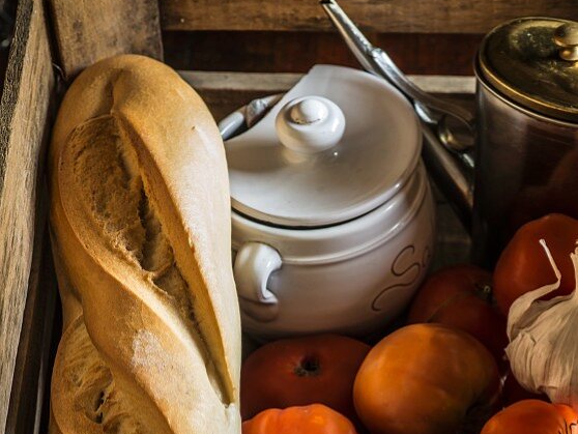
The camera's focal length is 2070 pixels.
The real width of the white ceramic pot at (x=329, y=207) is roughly 5.0 inches.
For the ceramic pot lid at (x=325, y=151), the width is 3.8 inches.
